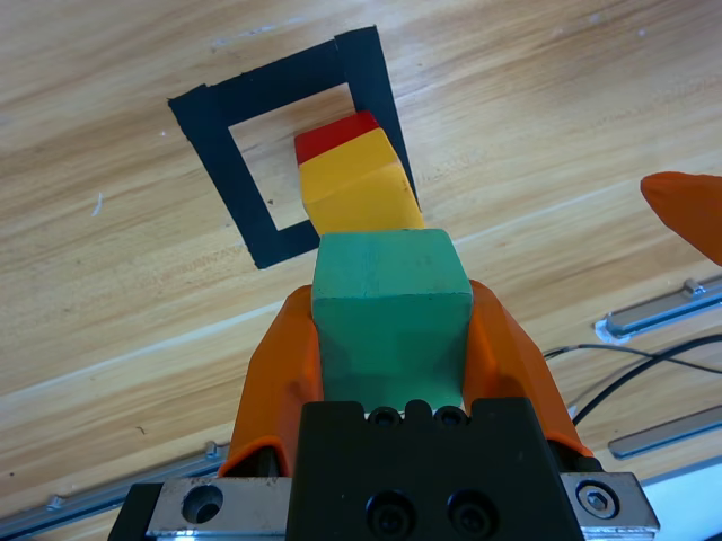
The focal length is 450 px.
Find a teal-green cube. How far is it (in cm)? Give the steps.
Location: (392, 298)
Edge pixels: (316, 323), (470, 317)
Size in the image = sqrt((470 - 316)^2 + (323 - 317)^2) = 154 px
True size: about 4.1 cm
Distance from the camera = focal length * true size / size in the image = 450 * 4.1 / 154 = 12.0 cm
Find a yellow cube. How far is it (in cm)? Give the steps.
Location: (354, 185)
Edge pixels: (308, 214), (405, 175)
Size in the image = sqrt((405 - 308)^2 + (214 - 175)^2) = 105 px
True size: about 3.7 cm
Distance from the camera = focal length * true size / size in the image = 450 * 3.7 / 105 = 15.9 cm
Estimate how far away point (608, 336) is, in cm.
33.9
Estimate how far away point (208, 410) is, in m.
0.327
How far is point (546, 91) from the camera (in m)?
0.233
